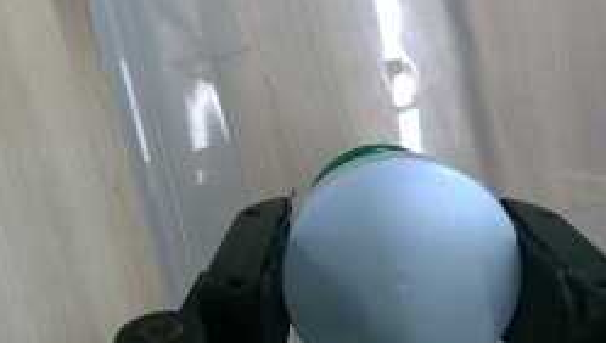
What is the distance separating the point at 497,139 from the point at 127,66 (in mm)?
146

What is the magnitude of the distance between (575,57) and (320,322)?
0.174 metres

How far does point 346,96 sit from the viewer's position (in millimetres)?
208

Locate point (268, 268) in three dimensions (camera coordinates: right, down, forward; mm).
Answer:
(-5, 15, 82)

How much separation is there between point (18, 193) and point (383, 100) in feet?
0.477

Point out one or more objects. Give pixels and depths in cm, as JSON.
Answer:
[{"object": "round white-capped container", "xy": [397, 285], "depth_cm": 8.5}]

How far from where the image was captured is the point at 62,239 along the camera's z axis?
0.698ft

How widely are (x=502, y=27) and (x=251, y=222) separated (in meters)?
0.155

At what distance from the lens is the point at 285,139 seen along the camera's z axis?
20.9 centimetres

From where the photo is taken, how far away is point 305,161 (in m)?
0.209

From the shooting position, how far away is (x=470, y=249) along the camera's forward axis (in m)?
0.084

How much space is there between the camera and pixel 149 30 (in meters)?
0.209

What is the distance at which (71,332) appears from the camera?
0.702 feet

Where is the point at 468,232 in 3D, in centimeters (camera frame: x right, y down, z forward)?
(2.7, 1.0, 8.5)

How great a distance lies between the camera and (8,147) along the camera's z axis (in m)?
0.212
